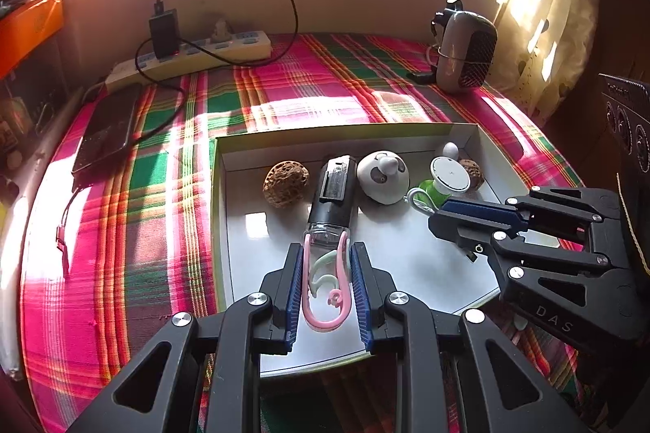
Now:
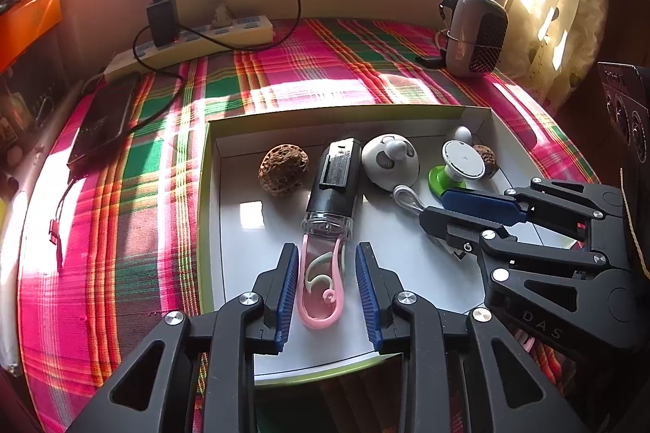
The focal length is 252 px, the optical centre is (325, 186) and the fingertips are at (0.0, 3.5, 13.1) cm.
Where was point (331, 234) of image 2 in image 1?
[331, 243]
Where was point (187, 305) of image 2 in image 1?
[197, 309]
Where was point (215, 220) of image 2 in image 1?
[223, 230]
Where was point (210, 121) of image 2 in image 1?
[217, 137]
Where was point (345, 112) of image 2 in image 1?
[342, 131]
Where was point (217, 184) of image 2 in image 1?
[223, 196]
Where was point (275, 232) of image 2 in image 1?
[279, 241]
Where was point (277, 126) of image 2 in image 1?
[279, 143]
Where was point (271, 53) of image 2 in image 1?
[269, 69]
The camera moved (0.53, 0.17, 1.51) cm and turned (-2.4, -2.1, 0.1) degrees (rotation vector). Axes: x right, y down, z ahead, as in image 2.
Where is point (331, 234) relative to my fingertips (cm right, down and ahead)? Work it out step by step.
Same point in image 1: (331, 243)
Lens distortion: small
Without the rotation = (331, 243) rotated by (2.4, 2.1, -0.1) degrees = (340, 232)
Disparity in x = 340 - 331 = 9 px, too small to triangulate
Depth by eye ≈ 12.8 cm
Right of the camera = (x - centre x) · depth / focal length = (331 - 325) · 12.8 / 252 = 0.3 cm
Down from the camera = (y - centre y) · depth / focal length = (234 - 186) · 12.8 / 252 = 2.4 cm
Offset = (right, down, depth) - fingertips = (0.3, 2.4, 12.8) - (0.0, 3.5, 13.1) = (0.3, -1.1, -0.3) cm
Between the fingers? maybe
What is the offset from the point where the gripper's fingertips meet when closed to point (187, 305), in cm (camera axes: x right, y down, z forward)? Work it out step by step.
Same point in image 1: (197, 309)
Lens distortion: too large to triangulate
Depth by eye ≈ 11.1 cm
Right of the camera ≈ -7.5 cm
Down from the camera ≈ 6.5 cm
Offset = (right, down, depth) - fingertips = (-7.5, 6.5, 11.1) - (0.0, 3.5, 13.1) = (-7.5, 3.0, -2.0) cm
Between the fingers? no
